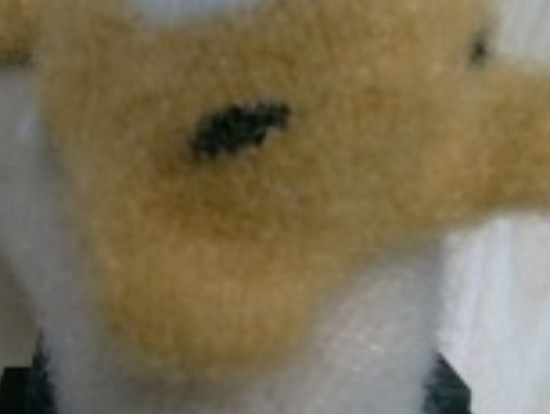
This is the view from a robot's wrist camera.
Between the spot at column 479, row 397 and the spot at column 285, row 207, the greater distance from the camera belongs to the spot at column 479, row 397.
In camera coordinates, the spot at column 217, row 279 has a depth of 6.1 cm.
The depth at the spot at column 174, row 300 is 6.1 cm.
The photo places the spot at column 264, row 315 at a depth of 6.2 cm.
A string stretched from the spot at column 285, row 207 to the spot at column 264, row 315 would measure 0.9 cm.
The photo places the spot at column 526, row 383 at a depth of 16.3 cm.
